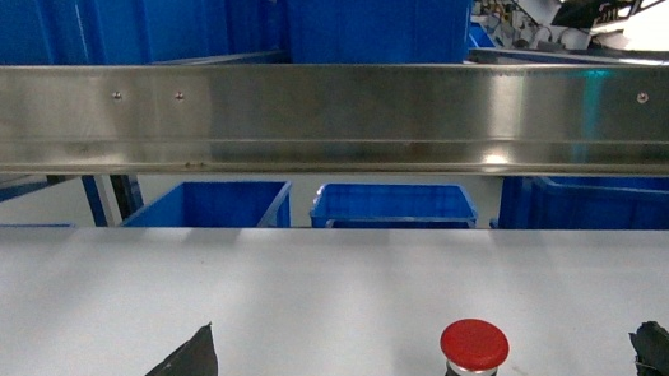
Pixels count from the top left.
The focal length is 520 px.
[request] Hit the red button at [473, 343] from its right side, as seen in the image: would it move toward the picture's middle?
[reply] yes
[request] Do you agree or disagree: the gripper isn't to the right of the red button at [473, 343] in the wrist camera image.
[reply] agree
